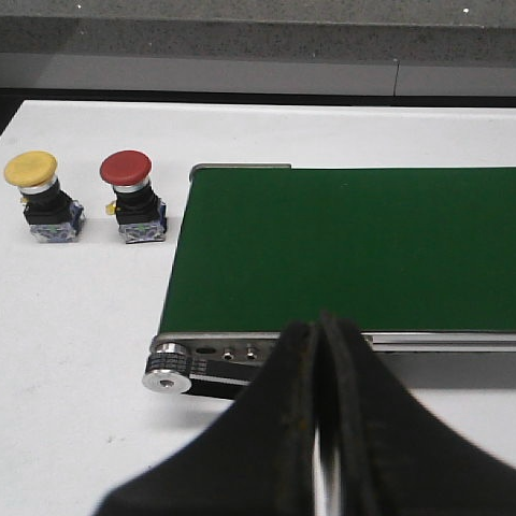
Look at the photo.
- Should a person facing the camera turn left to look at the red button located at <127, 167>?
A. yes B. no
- B.
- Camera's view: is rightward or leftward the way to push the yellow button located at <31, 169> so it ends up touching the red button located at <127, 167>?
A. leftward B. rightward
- B.
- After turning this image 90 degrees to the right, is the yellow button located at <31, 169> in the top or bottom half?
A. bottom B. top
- B.
